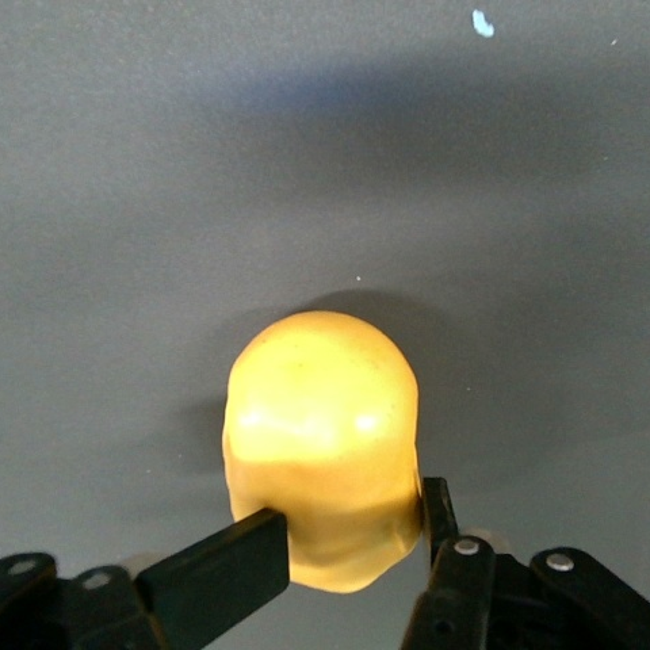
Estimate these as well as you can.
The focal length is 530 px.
The in-plane displacement between the gripper axis and the potato at x=321, y=440 amounts to 0.6 cm to the left and 3.7 cm up.
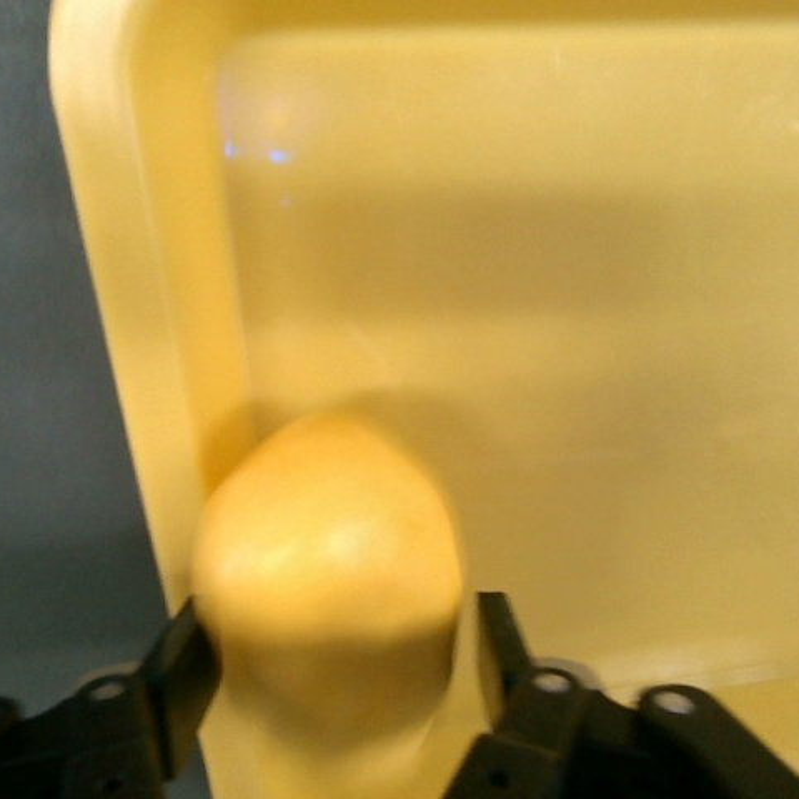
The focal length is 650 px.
The in-plane displacement between the gripper axis and the potato amounts to 0.2 cm to the left and 3.6 cm up.
